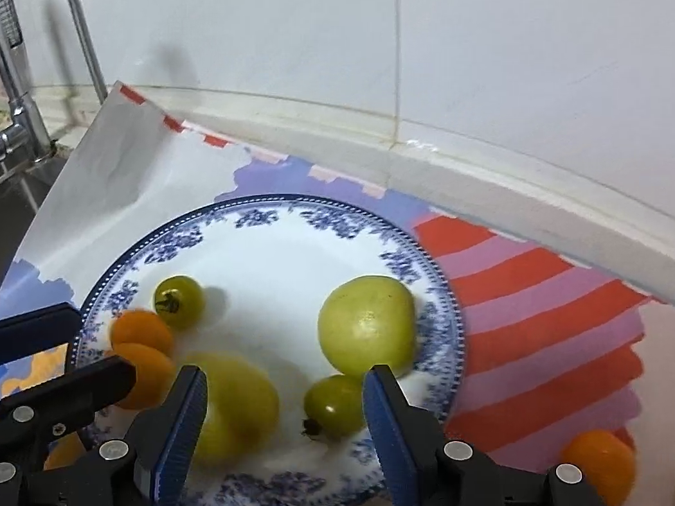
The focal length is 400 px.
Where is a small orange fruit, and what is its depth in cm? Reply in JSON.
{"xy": [584, 448], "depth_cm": 11.4}
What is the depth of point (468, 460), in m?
0.071
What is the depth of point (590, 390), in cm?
15.8
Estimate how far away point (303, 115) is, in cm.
30.0
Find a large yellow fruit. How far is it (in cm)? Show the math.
Position in the image: (366, 320)
Edges: (317, 328), (414, 325)
Span in the image = √((414 − 317)² + (328 − 325)²) = 97 px
Physical span ≈ 4.2 cm
Depth = focal length × physical span / span in the image = 400 × 4.2 / 97 = 17.3 cm
